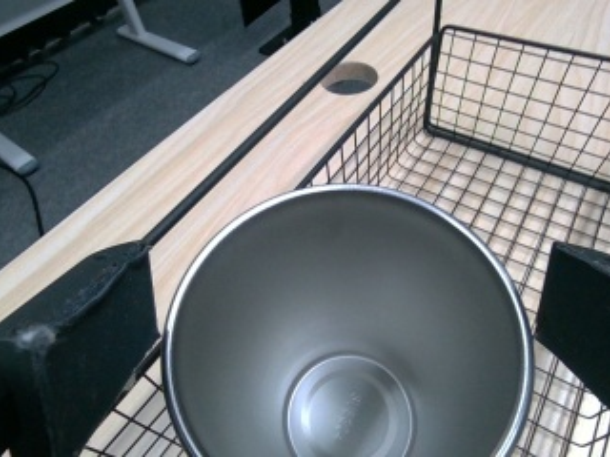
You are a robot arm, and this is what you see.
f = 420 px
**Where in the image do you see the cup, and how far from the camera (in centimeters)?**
(347,324), 13.5 centimetres

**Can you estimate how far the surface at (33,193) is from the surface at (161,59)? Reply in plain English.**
The distance separating the surface at (161,59) and the surface at (33,193) is roughly 77.7 centimetres.

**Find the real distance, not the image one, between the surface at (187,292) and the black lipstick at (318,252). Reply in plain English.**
I can't see the black lipstick here.

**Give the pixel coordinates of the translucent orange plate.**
I can't tell, because I don't see any translucent orange plate.

